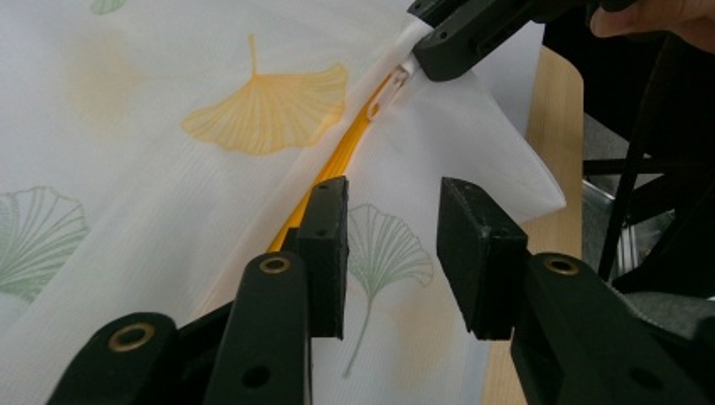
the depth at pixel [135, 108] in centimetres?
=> 15.9cm
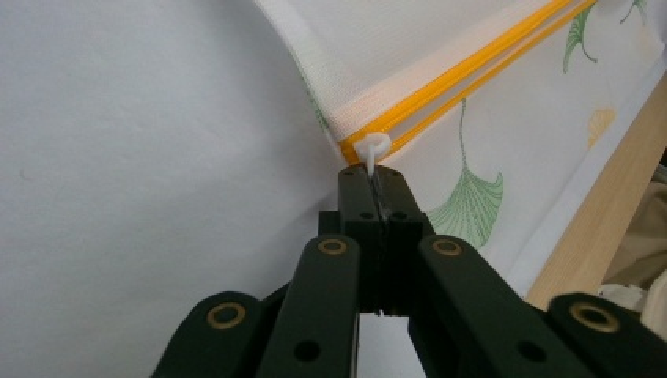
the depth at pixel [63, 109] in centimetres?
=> 9.8cm
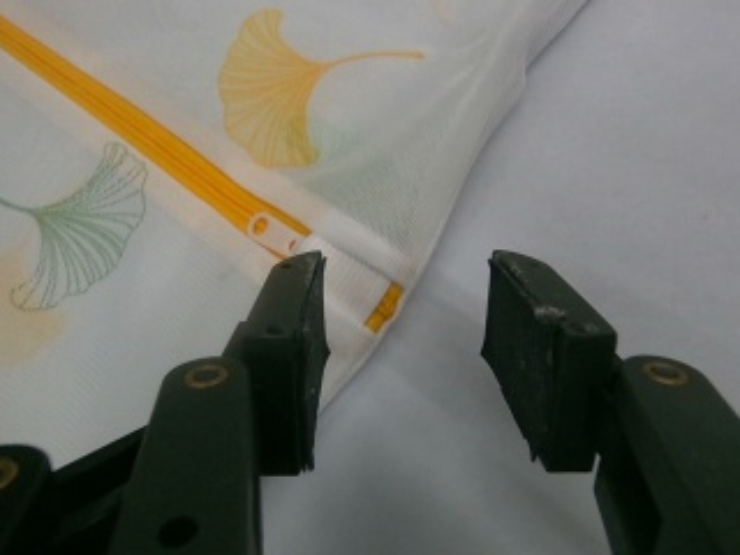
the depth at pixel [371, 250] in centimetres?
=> 13.6cm
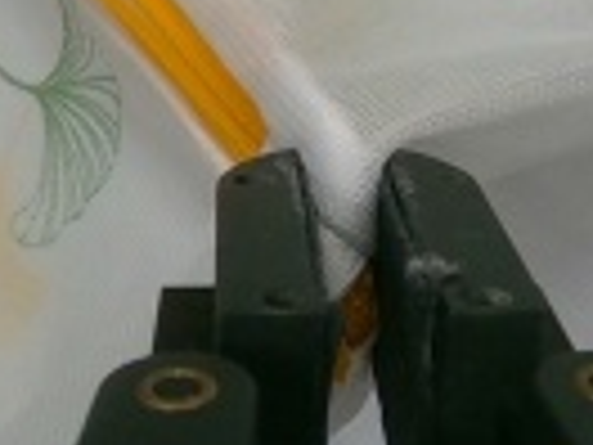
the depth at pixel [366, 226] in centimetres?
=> 10.6cm
